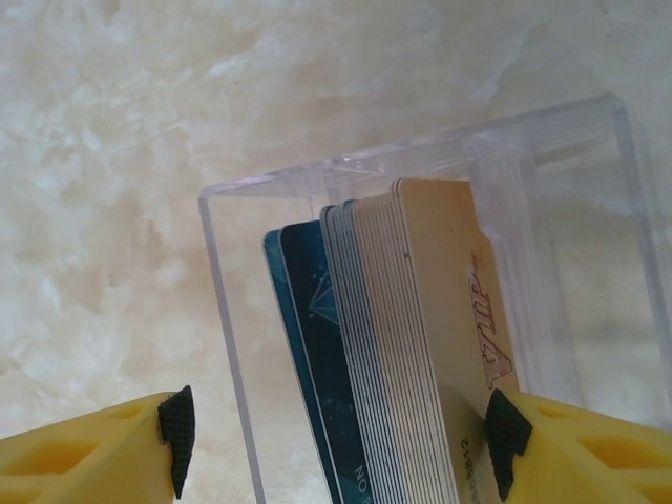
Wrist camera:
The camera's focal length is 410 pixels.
Question: whats closer to the camera the credit cards at column 420, row 348 or the spot at pixel column 68, row 50
Answer: The credit cards at column 420, row 348

Question: whats closer to the camera the spot at pixel column 299, row 313 or the spot at pixel column 68, row 326
Answer: The spot at pixel column 299, row 313

Question: whats closer to the camera the spot at pixel column 496, row 487 or the spot at pixel column 568, row 422
Answer: The spot at pixel column 568, row 422

Question: whats closer to the camera the spot at pixel column 85, row 90 or the spot at pixel column 399, row 397
Answer: The spot at pixel column 399, row 397

Question: Judging from the image, how far is the spot at pixel column 496, row 487 from the credit cards at column 420, row 348?
Answer: About 4.1 centimetres

Question: Let me check the distance from the spot at pixel column 85, row 90 to the spot at pixel column 68, row 50.
Answer: About 2.3 centimetres

